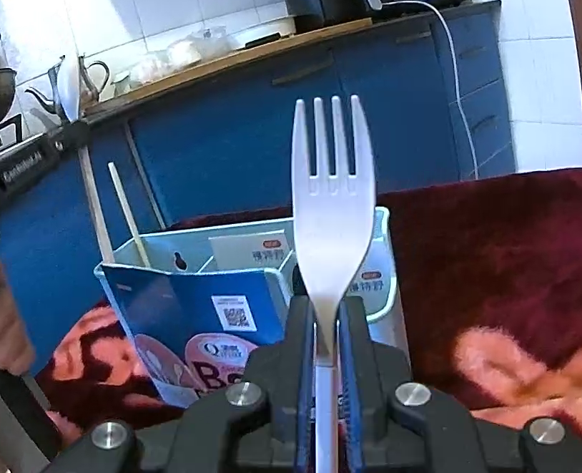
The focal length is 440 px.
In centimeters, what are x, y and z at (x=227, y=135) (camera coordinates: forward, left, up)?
(77.5, 11.7, 18.1)

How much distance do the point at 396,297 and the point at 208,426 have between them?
17.7 centimetres

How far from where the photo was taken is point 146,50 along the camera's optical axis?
111.4cm

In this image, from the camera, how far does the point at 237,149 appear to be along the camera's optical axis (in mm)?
796

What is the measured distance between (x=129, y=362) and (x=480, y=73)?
1.288m

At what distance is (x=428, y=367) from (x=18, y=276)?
0.617 m

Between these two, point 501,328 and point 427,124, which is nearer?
point 501,328

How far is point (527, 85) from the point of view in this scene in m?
1.273

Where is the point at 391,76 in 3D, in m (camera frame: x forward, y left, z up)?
(0.995, -0.242, 0.385)

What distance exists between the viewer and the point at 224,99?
2.486ft

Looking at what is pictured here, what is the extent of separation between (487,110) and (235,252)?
1.263m

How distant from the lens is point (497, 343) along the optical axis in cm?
26.9

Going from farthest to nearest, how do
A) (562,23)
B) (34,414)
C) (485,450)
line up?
(562,23) → (34,414) → (485,450)

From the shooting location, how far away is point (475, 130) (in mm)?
1254

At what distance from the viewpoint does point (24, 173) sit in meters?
0.184

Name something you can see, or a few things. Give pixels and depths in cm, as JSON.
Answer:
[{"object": "holder", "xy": [193, 296], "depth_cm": 23.3}, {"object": "red blanket", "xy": [536, 275], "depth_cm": 30.6}, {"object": "white fork", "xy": [332, 203], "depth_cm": 14.1}]

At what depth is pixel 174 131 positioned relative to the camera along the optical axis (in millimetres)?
716

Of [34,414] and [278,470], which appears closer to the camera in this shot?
[278,470]
